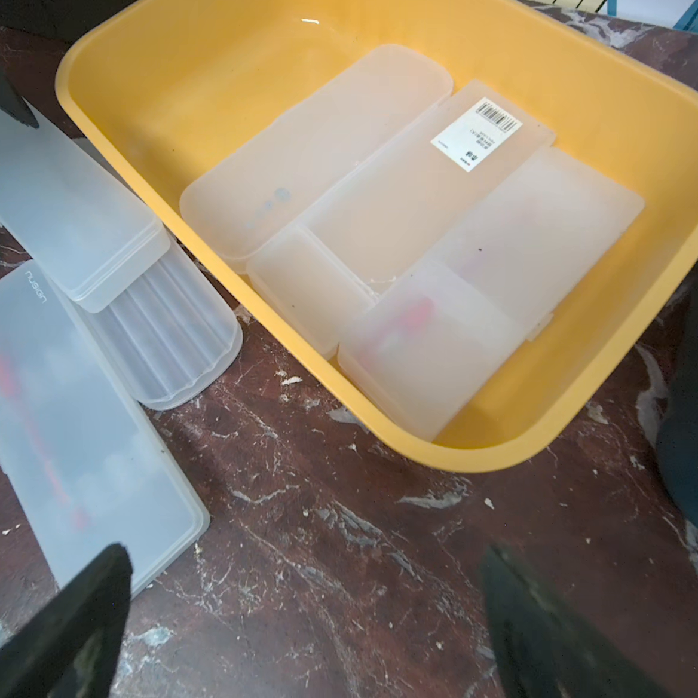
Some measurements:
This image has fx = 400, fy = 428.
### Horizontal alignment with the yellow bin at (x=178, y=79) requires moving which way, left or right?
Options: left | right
left

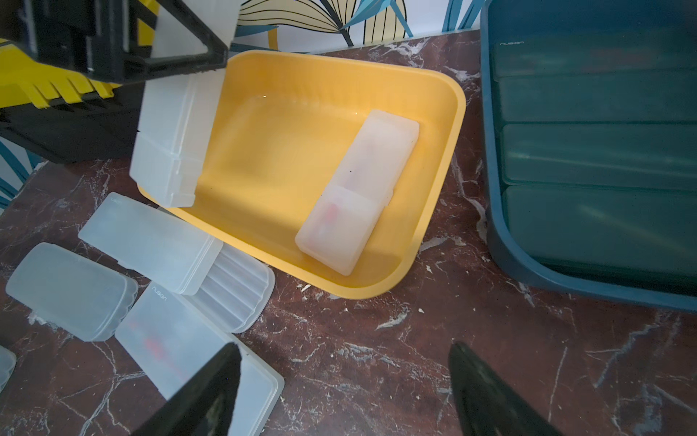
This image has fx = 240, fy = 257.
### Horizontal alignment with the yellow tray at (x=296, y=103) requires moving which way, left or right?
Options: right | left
left

